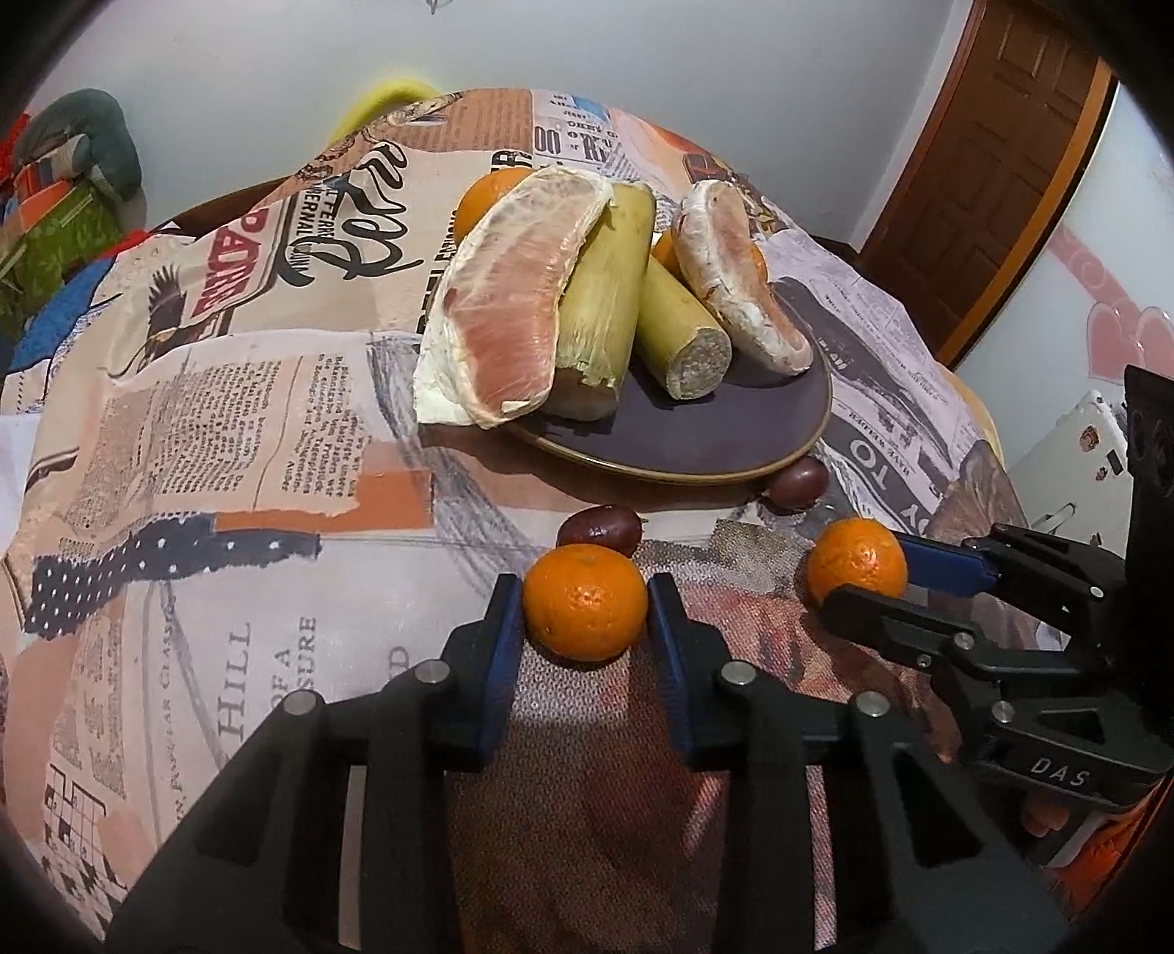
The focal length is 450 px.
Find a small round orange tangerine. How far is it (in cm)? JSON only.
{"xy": [585, 597], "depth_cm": 10.6}
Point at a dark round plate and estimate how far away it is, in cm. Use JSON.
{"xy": [760, 422], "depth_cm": 18.3}
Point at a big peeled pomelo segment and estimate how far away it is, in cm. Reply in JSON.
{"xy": [491, 332], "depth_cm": 13.7}
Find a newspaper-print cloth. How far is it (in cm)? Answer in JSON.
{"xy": [242, 518], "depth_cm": 11.4}
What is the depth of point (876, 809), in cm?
4.1
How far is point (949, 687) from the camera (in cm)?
8.0
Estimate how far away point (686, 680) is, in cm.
7.8
